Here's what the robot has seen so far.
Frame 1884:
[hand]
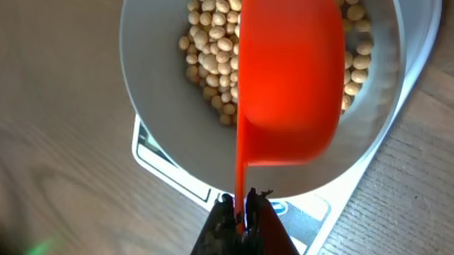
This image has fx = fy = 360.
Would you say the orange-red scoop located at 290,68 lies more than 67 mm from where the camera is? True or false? true
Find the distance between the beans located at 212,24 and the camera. ~173 mm
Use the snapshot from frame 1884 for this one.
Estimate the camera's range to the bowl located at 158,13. ~168 mm
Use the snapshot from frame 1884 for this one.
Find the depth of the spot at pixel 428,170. ~195 mm
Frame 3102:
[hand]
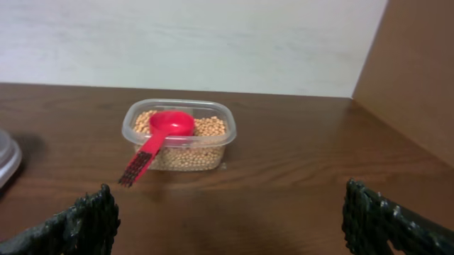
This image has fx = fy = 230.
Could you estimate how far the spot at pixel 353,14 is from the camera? ~580 mm
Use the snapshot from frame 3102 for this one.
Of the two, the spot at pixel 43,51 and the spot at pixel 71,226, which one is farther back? the spot at pixel 43,51
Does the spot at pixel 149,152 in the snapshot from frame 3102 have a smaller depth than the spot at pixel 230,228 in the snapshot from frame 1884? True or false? false
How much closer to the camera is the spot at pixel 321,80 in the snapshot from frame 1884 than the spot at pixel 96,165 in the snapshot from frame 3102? 235 mm
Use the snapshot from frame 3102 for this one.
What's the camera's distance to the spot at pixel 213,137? ~305 mm
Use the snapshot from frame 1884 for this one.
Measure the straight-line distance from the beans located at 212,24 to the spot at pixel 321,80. ~88 mm
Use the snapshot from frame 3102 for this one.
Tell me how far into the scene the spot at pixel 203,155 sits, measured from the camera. ~321 mm
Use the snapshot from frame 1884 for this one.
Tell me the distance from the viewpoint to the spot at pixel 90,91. ~303 mm
